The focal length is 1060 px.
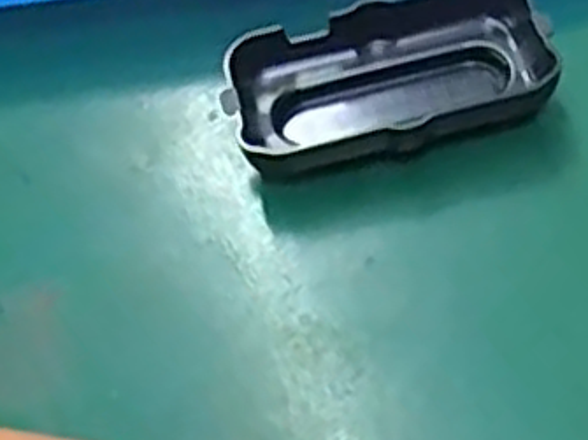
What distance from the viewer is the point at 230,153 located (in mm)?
384

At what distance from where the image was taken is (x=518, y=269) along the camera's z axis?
0.341 metres

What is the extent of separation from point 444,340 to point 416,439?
0.034m

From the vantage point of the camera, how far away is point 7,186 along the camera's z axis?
1.282 feet

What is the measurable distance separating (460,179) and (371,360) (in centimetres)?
7.4

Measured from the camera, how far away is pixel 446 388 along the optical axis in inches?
12.82

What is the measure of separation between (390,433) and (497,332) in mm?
48

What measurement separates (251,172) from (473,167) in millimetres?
79

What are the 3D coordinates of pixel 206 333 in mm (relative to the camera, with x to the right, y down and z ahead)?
(-28, 37, 346)

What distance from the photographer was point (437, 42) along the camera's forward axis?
385 mm

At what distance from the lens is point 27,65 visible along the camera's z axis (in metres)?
0.420

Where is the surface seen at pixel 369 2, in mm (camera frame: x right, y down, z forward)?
(27, -76, 378)

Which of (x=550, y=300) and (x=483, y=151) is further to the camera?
(x=483, y=151)

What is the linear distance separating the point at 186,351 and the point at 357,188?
0.274 ft

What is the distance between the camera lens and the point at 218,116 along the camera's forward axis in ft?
1.289

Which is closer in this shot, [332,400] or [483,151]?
[332,400]

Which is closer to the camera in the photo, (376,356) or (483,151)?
(376,356)

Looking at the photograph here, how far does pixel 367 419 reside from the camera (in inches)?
12.80

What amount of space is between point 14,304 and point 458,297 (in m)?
0.148

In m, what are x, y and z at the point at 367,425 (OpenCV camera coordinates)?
(0.023, 0.064, 0.324)

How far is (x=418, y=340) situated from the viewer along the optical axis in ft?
1.101
